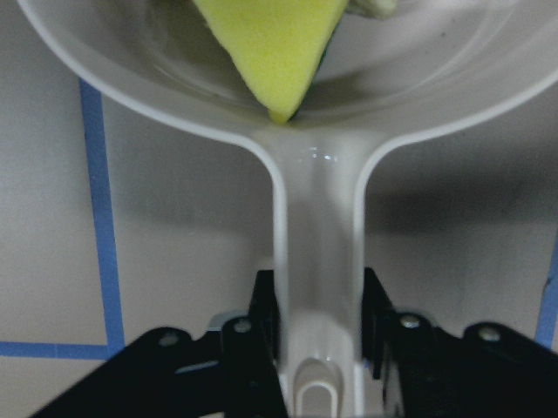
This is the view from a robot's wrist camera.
The point at [409, 269] is at a depth of 21 centimeters.
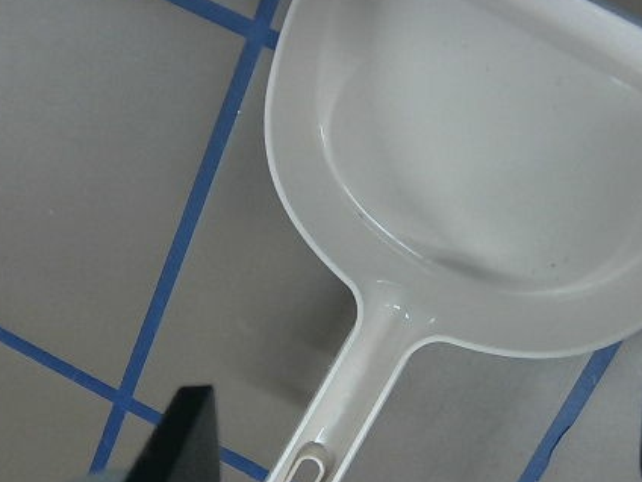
The point at [289, 347] is at a depth of 39 centimeters.
